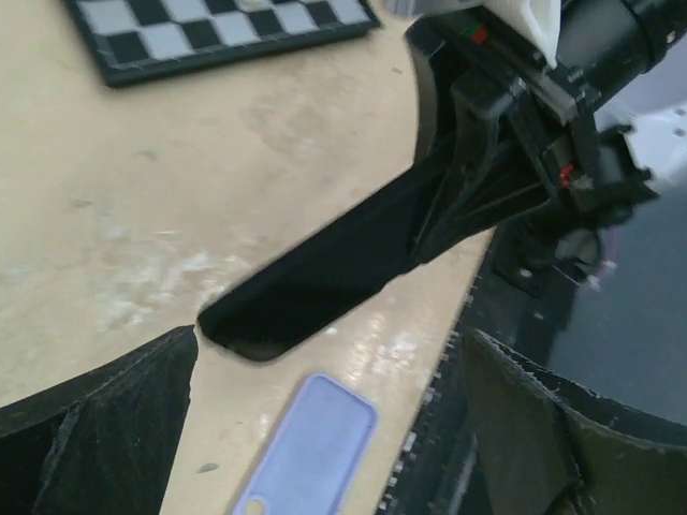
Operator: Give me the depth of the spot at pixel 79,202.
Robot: 38.5 centimetres.
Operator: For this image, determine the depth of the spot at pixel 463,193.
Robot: 20.8 centimetres.
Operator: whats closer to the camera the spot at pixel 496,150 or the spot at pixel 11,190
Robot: The spot at pixel 496,150.
